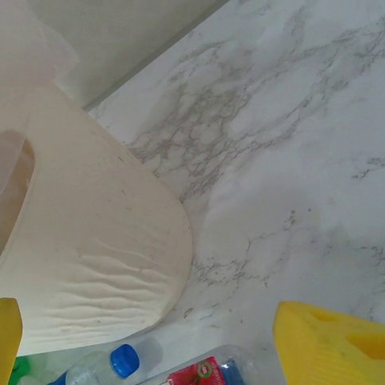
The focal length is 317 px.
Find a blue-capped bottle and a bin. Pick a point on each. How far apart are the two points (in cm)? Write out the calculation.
Blue-capped bottle: at (123, 359), depth ≈ 33.4 cm
Bin: at (91, 241), depth ≈ 21.8 cm
Difference across the image ≈ 14.4 cm
Depth difference = 33.4 - 21.8 = 11.6 cm
Total distance = √(difference across the image² + depth difference²) = √(14.4² + 11.6²) = 18.5 cm
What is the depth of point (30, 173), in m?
0.173
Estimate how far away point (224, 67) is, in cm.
44.2
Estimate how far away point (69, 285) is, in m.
0.214
